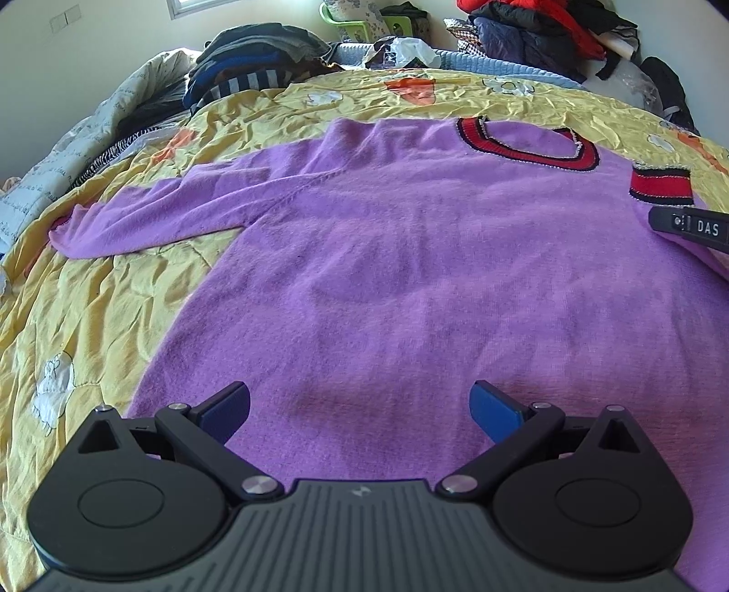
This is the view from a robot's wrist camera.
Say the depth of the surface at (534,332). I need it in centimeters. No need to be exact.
17 centimeters
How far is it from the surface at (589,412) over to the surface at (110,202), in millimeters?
501 millimeters
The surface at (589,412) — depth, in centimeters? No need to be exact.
14 centimeters
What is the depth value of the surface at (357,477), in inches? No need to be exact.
5 inches
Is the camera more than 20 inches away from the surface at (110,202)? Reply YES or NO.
NO
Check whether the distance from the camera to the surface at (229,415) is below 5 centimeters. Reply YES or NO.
NO
